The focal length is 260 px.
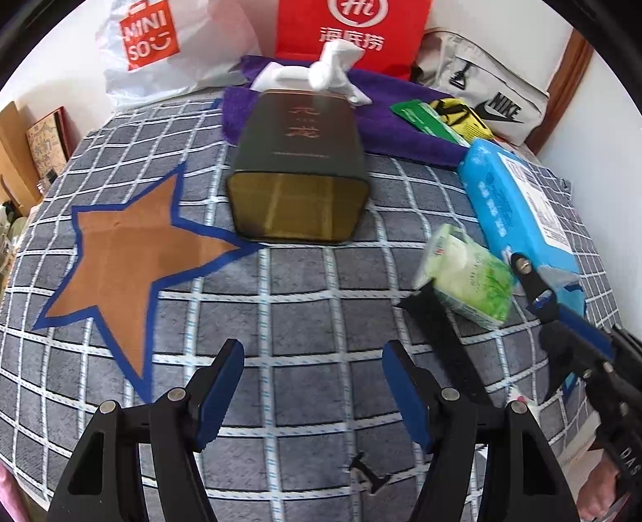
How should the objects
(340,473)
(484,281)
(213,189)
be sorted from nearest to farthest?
(340,473) → (484,281) → (213,189)

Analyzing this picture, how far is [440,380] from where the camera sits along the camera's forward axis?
0.444 ft

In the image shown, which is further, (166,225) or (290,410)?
(166,225)

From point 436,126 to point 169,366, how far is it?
372 millimetres

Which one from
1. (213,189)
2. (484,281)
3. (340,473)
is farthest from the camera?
(213,189)

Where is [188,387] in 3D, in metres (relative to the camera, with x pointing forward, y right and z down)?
(0.072, -0.046, 0.043)

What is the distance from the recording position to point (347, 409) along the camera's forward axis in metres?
0.120

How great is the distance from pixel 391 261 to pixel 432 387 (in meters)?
0.110

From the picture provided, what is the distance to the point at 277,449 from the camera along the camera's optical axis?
104 mm

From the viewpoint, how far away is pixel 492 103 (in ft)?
1.083

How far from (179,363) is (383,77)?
0.451 m

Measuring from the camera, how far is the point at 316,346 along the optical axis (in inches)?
5.38

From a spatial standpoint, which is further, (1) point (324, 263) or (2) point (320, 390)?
(1) point (324, 263)

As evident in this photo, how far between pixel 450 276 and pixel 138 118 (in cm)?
39.8

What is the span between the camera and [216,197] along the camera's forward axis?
18.0 centimetres

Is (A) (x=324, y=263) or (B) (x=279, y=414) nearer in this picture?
(B) (x=279, y=414)

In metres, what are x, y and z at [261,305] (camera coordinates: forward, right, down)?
(0.145, -0.035, 0.026)

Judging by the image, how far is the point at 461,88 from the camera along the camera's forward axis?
0.328 meters

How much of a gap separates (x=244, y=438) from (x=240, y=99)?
257mm

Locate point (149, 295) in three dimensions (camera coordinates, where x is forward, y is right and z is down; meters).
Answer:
(0.134, -0.109, 0.020)

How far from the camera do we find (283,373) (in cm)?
12.5

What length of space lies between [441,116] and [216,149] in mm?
329

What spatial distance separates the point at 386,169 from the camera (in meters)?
0.230
